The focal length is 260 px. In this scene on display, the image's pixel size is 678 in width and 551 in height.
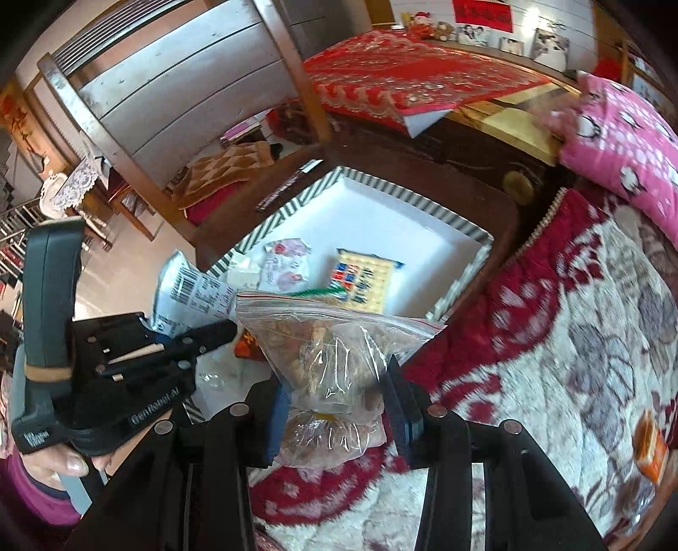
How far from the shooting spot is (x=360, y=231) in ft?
0.994

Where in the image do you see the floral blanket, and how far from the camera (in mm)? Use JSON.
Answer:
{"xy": [551, 339], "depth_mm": 180}

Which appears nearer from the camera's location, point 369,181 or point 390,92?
point 369,181

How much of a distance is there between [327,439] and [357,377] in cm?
3.8

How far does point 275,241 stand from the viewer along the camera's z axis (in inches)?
11.98

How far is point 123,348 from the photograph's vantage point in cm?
13.7

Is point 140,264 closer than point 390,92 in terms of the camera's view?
No

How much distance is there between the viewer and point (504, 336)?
0.695 feet

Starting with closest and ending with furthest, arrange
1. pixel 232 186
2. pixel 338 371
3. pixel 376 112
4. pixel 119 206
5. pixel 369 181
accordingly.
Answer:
pixel 338 371 → pixel 369 181 → pixel 376 112 → pixel 232 186 → pixel 119 206

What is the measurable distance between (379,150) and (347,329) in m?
0.384

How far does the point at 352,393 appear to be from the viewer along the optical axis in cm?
10.4

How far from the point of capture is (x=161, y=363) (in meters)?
0.119

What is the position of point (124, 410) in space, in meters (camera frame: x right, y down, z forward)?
(-0.094, 0.053, 0.079)

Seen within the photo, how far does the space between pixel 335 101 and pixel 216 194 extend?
0.501 m

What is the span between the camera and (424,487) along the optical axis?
166 mm

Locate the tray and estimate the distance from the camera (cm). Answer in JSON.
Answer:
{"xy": [428, 208], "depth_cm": 25.8}

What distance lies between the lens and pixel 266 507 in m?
0.187

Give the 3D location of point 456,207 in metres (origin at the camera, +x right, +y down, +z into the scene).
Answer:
(0.153, -0.107, 0.288)

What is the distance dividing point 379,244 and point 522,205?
0.396 meters
